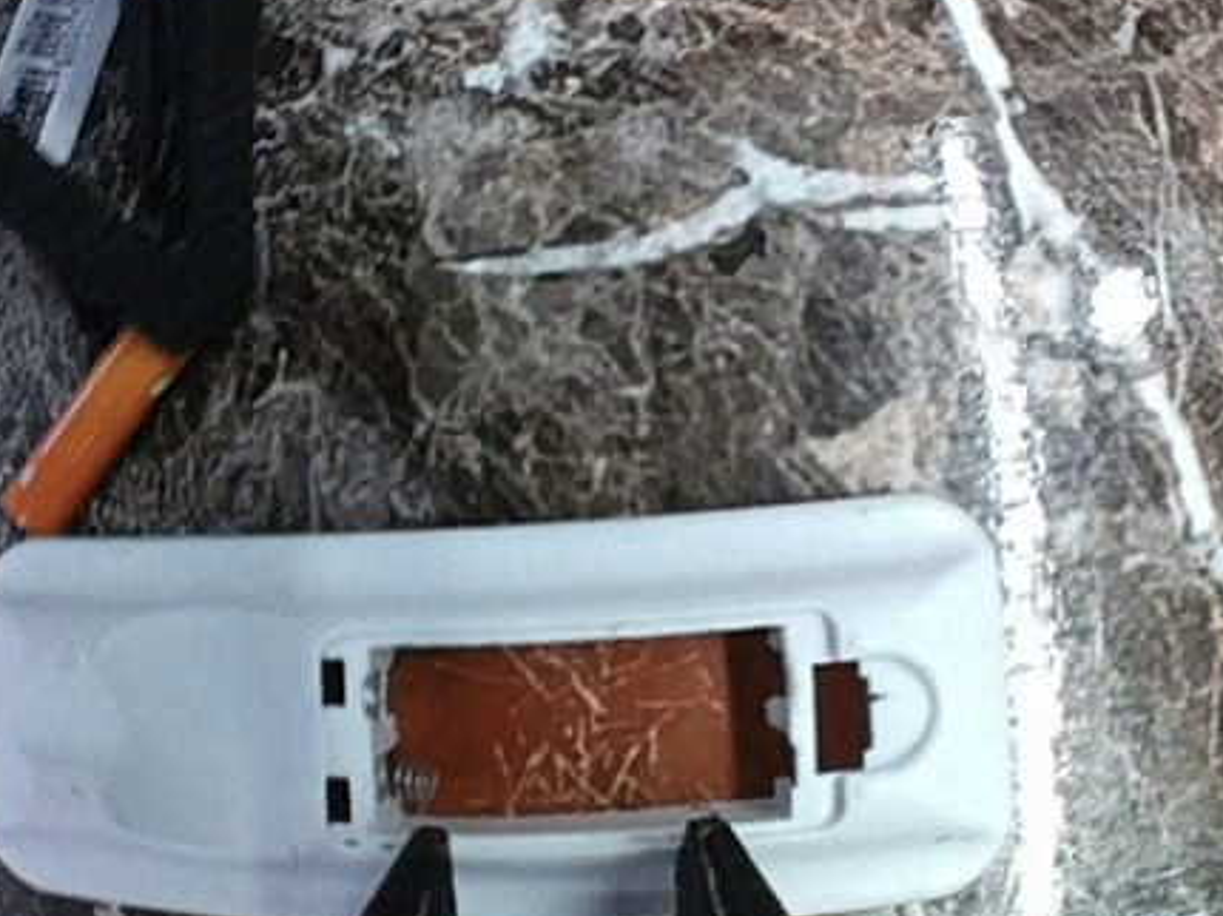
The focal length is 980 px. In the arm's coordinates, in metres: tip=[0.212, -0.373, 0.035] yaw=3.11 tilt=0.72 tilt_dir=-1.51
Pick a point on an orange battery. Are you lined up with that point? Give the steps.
Orange battery: pixel (137, 371)
Going straight down, the gripper lands at: (576, 855)
Offset right in the image: about -0.059 m
Offset up in the image: about 0.059 m
Image right, in the arm's axes = (cos(yaw), sin(yaw)) = (cos(3.11), sin(3.11)) = (-1.000, 0.032)
Image up, in the arm's axes = (-sin(yaw), cos(yaw)) = (-0.032, -1.000)
Move = offset right * image right + offset up * image up = -0.059 * (-1.000, 0.032) + 0.059 * (-0.032, -1.000) = (0.057, -0.061) m
Target = tip + move = (0.212, -0.373) + (0.057, -0.061) = (0.269, -0.434) m
Distance to move = sqrt(0.057^2 + (-0.061)^2) = 0.083 m
Lined up (within 0.02 m)? 0.083 >= 0.02, so no
